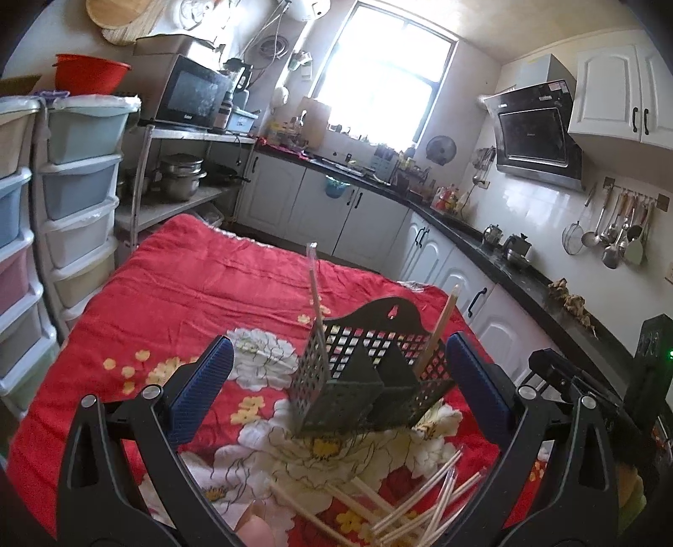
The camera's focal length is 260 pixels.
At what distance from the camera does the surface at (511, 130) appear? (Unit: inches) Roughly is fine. 50in.
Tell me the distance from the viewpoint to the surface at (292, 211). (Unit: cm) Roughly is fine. 191cm.
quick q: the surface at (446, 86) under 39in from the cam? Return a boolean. False
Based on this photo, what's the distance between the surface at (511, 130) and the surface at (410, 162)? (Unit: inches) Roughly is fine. 40in.
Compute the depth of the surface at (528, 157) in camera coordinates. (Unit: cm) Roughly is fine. 121cm.
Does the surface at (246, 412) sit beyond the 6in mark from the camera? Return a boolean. True
